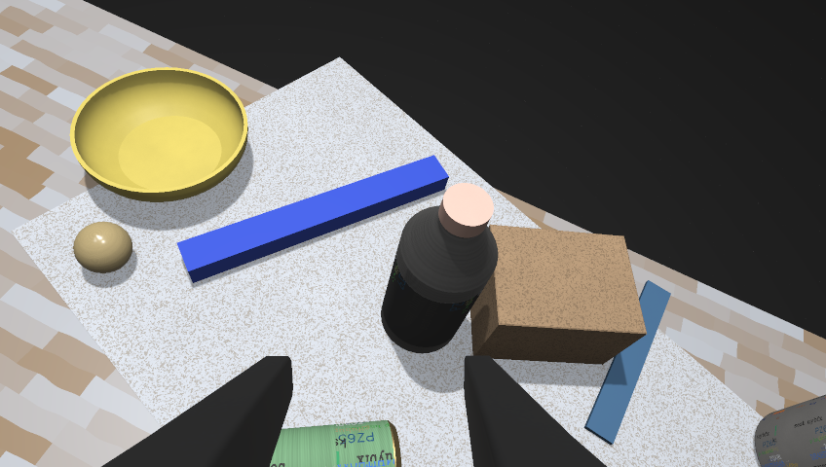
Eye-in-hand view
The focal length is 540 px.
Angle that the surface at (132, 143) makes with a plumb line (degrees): 90
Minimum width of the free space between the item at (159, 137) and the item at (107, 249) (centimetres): 2.4
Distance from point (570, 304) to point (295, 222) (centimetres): 22.9
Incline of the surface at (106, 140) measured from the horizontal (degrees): 37
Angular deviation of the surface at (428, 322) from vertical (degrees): 0
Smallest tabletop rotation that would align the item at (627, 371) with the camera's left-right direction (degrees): 58
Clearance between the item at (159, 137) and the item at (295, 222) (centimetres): 3.4
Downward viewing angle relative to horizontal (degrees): 57
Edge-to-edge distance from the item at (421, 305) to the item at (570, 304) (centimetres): 1.0
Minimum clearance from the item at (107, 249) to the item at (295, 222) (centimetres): 3.3
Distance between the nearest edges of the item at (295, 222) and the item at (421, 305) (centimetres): 7.0
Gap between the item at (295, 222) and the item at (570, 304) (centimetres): 8.2
